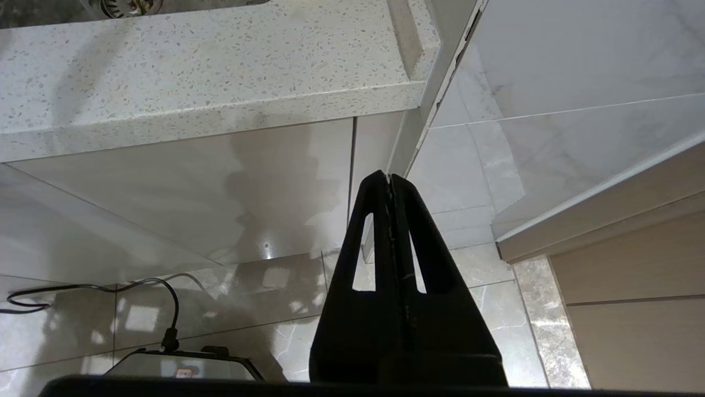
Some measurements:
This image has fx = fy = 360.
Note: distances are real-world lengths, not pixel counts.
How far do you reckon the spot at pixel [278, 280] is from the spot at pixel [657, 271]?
about 35.8 in
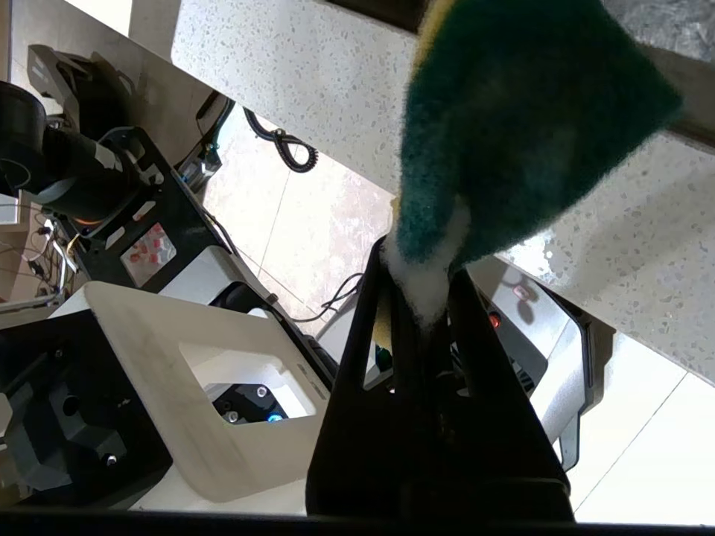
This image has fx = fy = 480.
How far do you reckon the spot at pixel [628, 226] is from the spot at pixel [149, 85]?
about 84.6 in
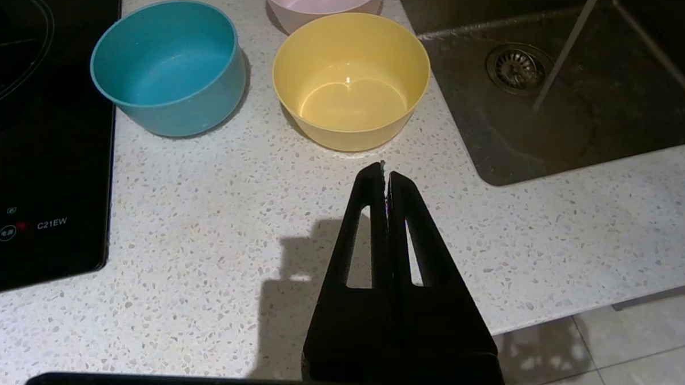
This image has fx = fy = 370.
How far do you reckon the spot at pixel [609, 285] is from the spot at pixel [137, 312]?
about 12.4 in
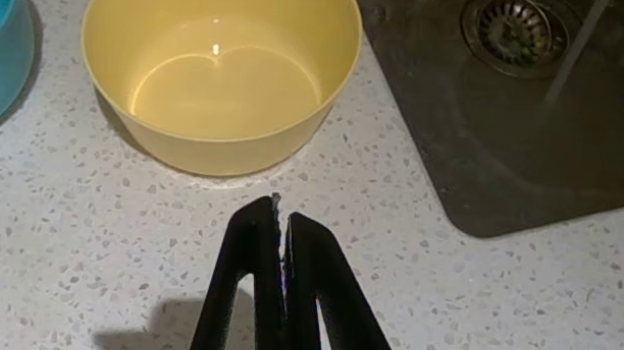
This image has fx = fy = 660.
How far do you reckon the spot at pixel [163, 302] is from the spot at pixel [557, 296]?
about 6.3 in
